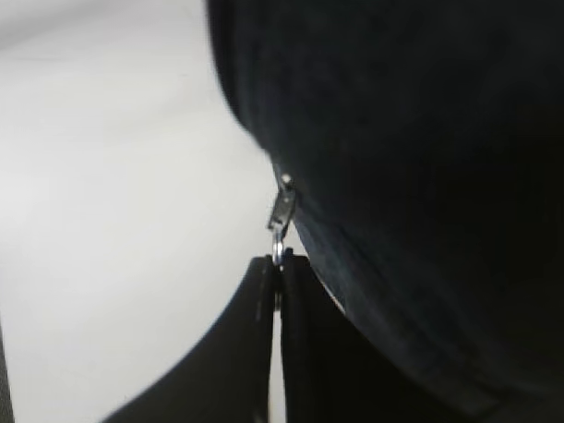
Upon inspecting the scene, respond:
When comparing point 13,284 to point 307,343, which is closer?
point 307,343

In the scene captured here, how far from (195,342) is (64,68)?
0.745 feet

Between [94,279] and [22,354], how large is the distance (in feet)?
0.133

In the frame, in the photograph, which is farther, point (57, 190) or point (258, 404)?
point (57, 190)

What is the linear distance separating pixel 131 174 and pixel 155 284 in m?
0.071

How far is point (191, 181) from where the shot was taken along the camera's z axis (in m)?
0.236

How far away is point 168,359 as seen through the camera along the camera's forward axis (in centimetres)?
18.5

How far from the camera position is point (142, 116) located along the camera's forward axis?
0.886 feet

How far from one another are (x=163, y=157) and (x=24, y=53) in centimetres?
17.2

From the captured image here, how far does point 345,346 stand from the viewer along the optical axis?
7.8 cm

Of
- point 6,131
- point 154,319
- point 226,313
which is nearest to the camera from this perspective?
point 226,313

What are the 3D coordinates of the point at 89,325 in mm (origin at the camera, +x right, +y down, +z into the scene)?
(-83, 49, 199)

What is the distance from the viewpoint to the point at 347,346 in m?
0.078

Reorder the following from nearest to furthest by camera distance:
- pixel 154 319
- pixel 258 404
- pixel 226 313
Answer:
pixel 258 404 → pixel 226 313 → pixel 154 319

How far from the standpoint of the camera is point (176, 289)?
7.95 inches

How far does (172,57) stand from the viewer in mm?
299

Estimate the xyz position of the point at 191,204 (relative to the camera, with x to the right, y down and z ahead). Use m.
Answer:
(-0.045, -0.004, 0.227)

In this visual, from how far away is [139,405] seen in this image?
0.062 m

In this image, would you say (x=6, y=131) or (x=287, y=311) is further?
(x=6, y=131)

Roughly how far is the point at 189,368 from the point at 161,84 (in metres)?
0.244

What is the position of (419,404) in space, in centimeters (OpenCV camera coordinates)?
(1.8, 2.6, 6.2)

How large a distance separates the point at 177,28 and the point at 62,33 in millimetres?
93

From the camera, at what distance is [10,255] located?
0.746 ft
